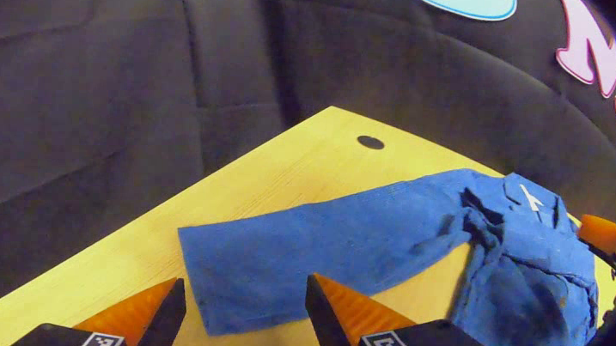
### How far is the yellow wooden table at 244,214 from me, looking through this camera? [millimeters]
295 mm.

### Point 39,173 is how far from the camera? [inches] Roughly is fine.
14 in.

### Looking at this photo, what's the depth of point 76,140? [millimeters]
421 mm.

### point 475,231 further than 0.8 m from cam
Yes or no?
No.

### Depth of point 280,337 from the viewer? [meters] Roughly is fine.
0.18 m.

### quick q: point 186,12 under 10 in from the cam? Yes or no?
No.

